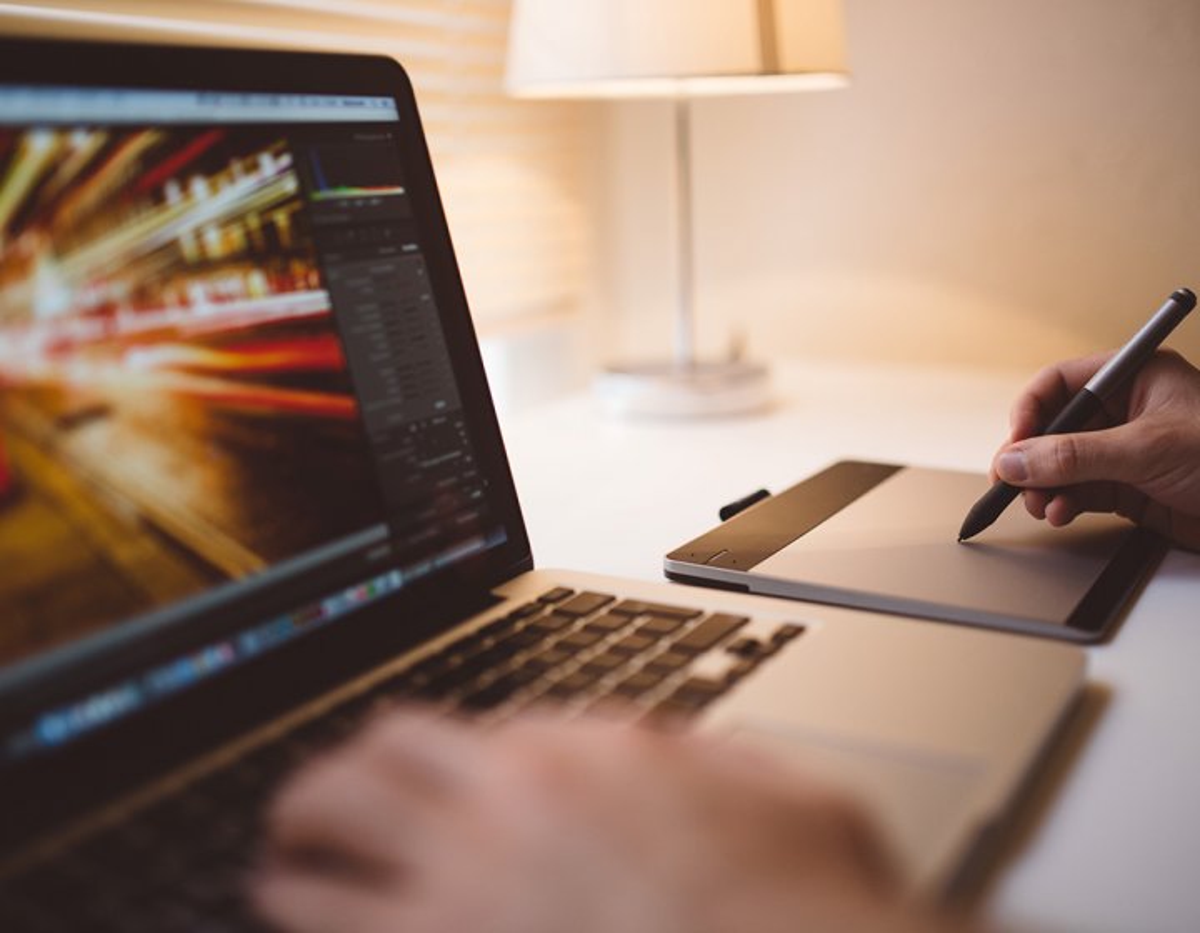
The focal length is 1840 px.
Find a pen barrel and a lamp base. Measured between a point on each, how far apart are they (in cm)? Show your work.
Pen barrel: at (1142, 344), depth ≈ 98.3 cm
Lamp base: at (684, 389), depth ≈ 134.7 cm
Difference across the image ≈ 22.8 cm
Depth difference = 134.7 − 98.3 = 36.4 cm
Distance = √(difference across the image² + depth difference²) = √(22.8² + 36.4²) = 43.0 cm
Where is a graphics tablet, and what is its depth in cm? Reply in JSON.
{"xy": [920, 552], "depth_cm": 95.3}
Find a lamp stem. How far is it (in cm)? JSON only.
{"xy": [682, 237], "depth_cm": 143.2}
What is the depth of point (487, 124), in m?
1.482
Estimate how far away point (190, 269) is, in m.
0.784
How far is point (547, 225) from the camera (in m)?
1.595
